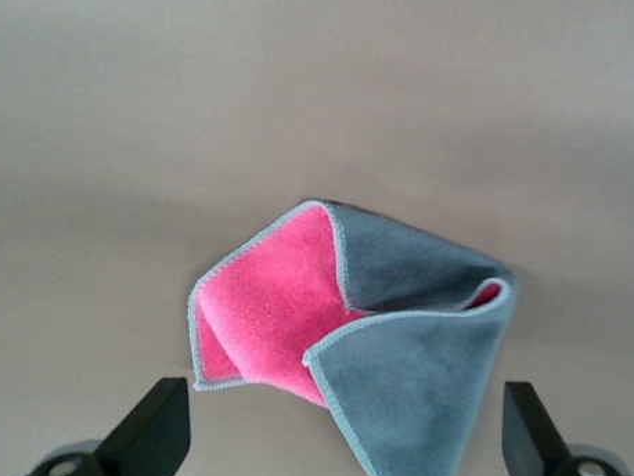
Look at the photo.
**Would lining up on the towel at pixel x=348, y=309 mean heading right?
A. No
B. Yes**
A.

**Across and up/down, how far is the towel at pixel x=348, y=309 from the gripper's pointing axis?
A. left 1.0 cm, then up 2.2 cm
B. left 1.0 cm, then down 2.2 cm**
B.

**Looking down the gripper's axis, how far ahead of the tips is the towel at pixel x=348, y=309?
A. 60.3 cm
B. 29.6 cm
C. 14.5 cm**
C.

